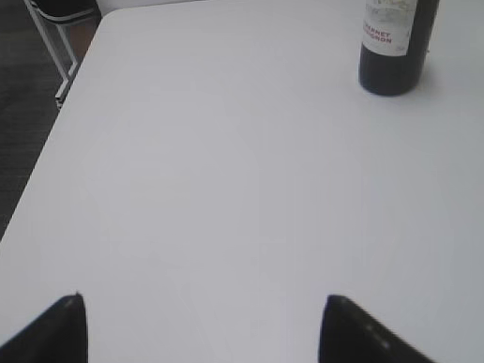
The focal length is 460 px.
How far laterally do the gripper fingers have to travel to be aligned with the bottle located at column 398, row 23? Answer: Should be 15.3 centimeters to the right.
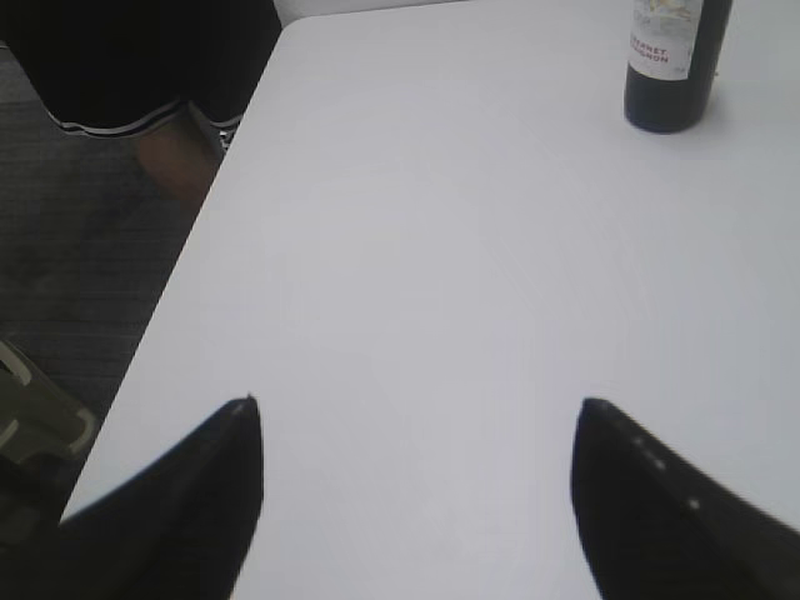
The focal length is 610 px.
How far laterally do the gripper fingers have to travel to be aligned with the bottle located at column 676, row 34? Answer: Should be 15.3 centimeters to the right.
